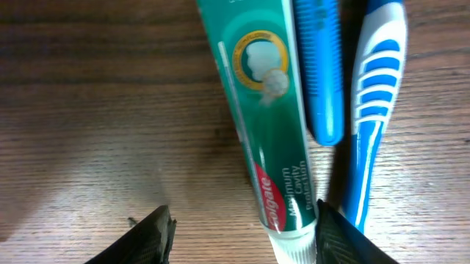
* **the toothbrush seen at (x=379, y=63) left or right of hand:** right
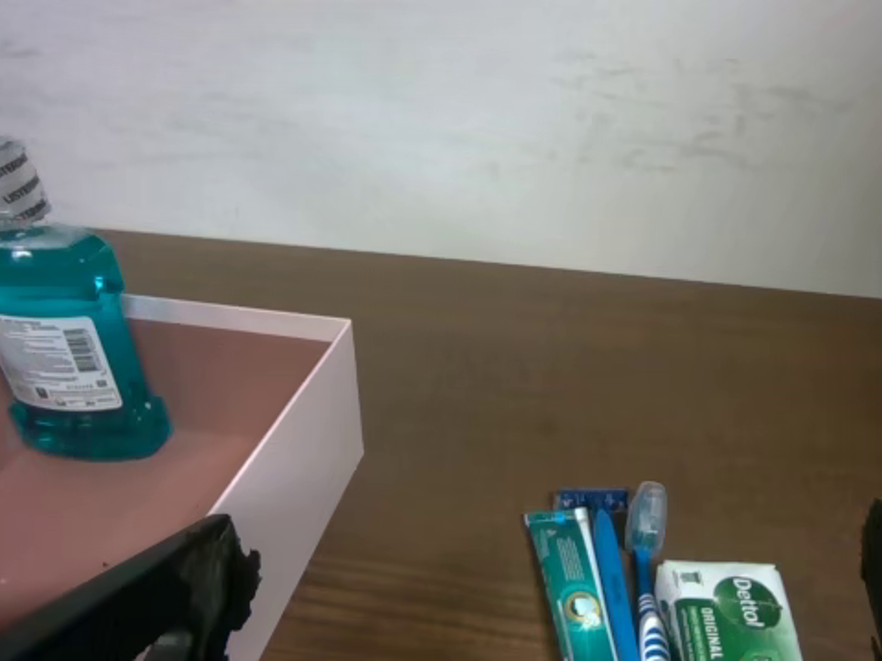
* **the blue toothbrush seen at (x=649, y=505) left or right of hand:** right
